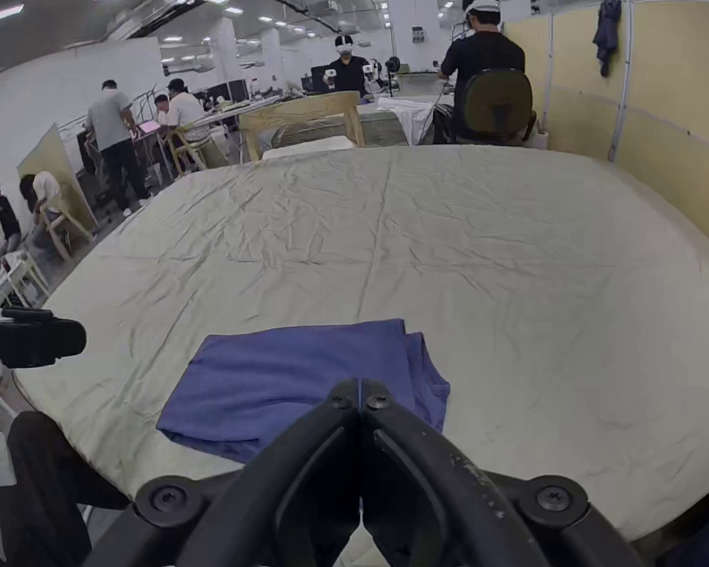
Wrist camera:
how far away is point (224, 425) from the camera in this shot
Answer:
24.2 cm.
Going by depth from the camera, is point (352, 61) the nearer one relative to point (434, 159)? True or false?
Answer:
False.
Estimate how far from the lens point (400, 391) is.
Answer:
25.8 cm.
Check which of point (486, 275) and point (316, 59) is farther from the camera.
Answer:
Point (316, 59).
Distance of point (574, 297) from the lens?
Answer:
33.1 cm.
